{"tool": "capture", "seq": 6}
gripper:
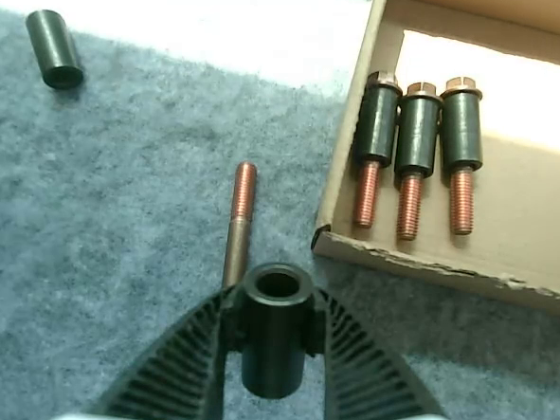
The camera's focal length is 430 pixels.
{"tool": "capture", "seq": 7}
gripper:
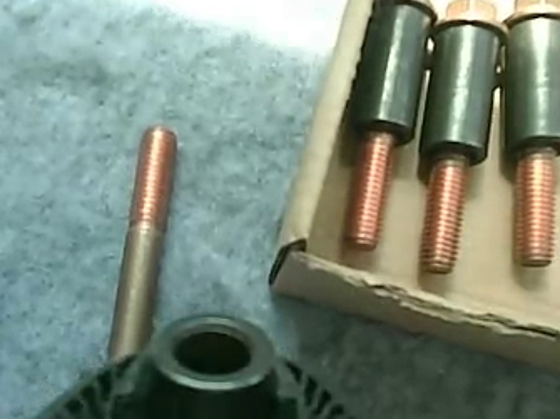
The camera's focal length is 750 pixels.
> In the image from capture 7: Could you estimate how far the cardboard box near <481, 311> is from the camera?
15.3 cm.
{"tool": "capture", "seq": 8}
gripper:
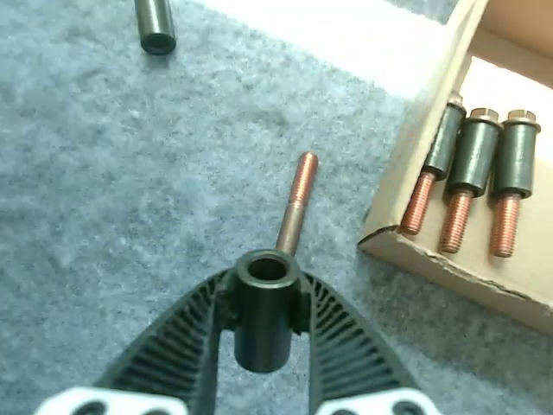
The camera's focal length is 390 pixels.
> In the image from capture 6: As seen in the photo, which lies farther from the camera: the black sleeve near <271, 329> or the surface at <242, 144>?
The surface at <242, 144>.
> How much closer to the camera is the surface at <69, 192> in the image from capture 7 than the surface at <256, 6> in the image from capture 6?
3.6 cm.
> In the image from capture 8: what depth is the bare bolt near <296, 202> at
18.6 cm.
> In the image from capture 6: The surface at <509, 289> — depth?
15.4 cm.
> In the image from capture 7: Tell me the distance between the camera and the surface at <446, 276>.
20.3 cm.
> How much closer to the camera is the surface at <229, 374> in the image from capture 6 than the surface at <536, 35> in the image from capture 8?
3.7 cm.
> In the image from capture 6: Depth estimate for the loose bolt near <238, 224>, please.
19.1 cm.
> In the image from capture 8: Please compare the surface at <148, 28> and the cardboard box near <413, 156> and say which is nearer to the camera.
The cardboard box near <413, 156>.
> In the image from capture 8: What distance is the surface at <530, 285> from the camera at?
19.2 cm.
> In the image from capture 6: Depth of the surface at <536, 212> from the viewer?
20.2 cm.
